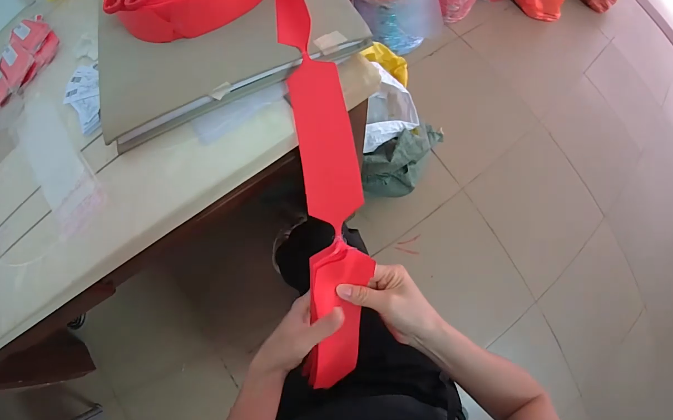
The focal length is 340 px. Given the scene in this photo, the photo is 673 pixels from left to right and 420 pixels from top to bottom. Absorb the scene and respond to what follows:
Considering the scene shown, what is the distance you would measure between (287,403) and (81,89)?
562mm

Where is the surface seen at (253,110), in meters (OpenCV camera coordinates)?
(-0.094, -0.115, 0.374)

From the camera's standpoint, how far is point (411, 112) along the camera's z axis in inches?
31.98

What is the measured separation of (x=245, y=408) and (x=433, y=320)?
22.4cm

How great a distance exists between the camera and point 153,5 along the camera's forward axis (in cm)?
29.6

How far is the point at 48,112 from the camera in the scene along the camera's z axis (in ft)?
1.249

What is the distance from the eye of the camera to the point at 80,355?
3.084 ft

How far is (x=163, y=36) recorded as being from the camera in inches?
13.89

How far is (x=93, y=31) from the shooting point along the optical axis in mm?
420

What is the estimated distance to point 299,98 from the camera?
14.13 inches

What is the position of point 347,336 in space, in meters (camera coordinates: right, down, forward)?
(0.016, 0.143, 0.372)

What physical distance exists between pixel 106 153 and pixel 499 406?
588mm

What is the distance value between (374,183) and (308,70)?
25.19 inches

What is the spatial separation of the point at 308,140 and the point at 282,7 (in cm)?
17.8

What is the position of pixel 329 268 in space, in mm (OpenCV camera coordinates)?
(-6, 56, 329)

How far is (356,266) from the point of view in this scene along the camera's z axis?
34.2 cm

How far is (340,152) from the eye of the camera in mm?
343

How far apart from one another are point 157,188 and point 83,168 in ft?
0.428
